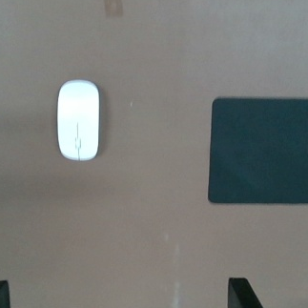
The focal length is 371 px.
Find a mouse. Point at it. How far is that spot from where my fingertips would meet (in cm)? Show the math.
Where the fingertips would meet: pixel (120, 286), depth ≈ 16.4 cm
Mouse: pixel (78, 120), depth ≈ 52.1 cm
Ahead = object depth − fingertip depth = 52.1 − 16.4 = 35.7 cm
Right of the fingertips ≈ -8.2 cm
Down from the fingertips ≈ -9.8 cm
Straight-line distance = √(ahead² + right² + down²) = √(35.7² + (-8.2)² + (-9.8)²) = 37.9 cm
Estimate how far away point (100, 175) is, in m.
0.55
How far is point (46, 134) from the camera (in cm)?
53.7
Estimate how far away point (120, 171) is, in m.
0.55
